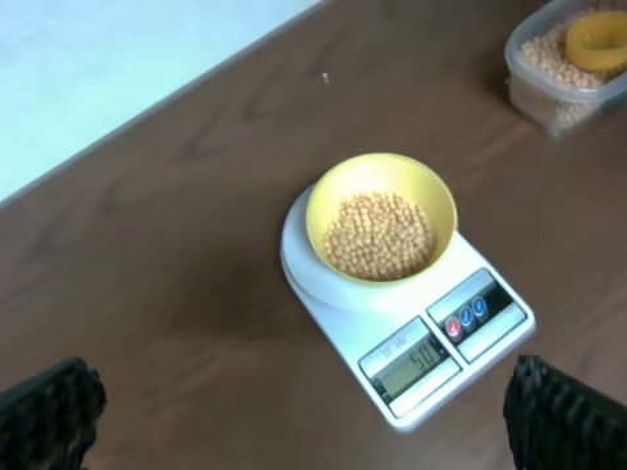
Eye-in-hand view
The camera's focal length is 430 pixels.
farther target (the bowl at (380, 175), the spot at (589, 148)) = The spot at (589, 148)
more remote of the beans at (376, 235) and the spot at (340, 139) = The spot at (340, 139)
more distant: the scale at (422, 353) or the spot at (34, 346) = The spot at (34, 346)
